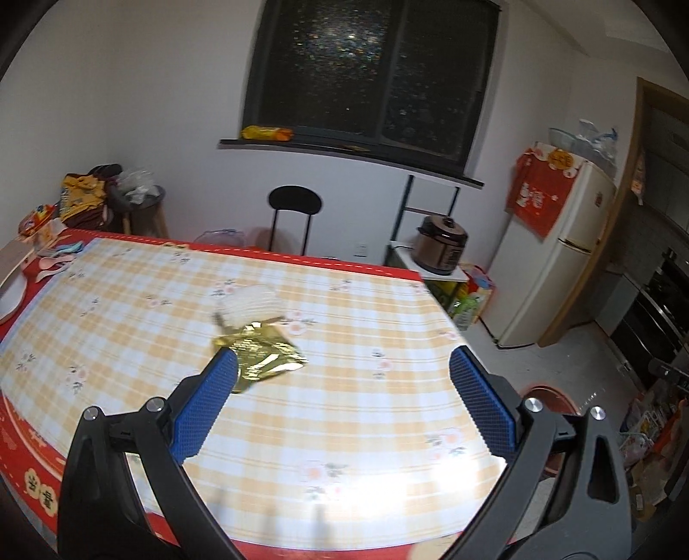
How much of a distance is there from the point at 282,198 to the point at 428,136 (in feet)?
3.31

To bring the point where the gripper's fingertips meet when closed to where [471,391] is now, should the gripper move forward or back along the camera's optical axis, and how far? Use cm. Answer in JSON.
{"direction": "back", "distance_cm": 4.4}

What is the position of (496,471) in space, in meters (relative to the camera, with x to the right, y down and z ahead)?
(0.227, 0.292, 0.268)

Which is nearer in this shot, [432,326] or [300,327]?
[300,327]

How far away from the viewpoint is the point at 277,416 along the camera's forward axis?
13.45 inches

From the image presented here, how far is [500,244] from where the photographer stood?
5.890ft

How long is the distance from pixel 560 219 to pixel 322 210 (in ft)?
4.56

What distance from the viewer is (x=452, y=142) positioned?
1.49m

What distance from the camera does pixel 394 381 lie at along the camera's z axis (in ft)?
1.41

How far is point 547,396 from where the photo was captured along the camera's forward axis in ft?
1.57

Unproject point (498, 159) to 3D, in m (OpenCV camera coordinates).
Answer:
(1.012, -0.771, 1.420)

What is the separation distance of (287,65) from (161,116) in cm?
71.5

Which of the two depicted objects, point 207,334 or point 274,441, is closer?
point 274,441

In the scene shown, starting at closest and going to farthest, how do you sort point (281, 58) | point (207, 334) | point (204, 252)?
1. point (207, 334)
2. point (204, 252)
3. point (281, 58)

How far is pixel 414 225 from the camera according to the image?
1.62 metres

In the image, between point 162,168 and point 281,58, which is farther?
point 162,168

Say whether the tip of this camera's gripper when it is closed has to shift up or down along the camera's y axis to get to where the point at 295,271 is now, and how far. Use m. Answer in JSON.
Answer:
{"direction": "up", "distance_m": 0.047}

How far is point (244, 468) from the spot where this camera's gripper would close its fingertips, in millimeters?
286

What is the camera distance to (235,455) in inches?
10.83

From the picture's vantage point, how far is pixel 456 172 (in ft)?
4.99

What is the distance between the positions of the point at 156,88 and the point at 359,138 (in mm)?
1200

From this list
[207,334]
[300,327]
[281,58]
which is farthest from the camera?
[281,58]

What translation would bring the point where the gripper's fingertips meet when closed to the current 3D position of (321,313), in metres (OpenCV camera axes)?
(-0.048, 0.042, 0.413)

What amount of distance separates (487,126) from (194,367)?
1817 millimetres

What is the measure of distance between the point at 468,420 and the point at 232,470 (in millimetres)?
364

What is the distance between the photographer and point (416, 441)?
0.34m

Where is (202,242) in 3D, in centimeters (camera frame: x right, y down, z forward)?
(-77.6, -18.2, 129.5)
